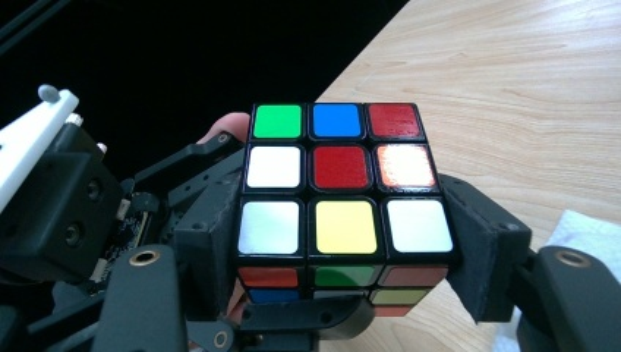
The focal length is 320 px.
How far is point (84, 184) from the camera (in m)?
0.11
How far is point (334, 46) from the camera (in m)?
1.20
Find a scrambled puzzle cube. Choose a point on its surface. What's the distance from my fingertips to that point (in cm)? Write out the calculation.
Where the fingertips would meet: at (334, 194), depth ≈ 11.2 cm
Scrambled puzzle cube: at (346, 232), depth ≈ 7.5 cm
Forward = object depth − fingertip depth = 7.5 − 11.2 = -3.7 cm
Right of the fingertips ≈ 0.0 cm
Down from the fingertips ≈ 0.7 cm
Straight-line distance = √(forward² + right² + down²) = √((-3.7)² + 0.0² + 0.7²) = 3.8 cm
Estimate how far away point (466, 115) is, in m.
0.29
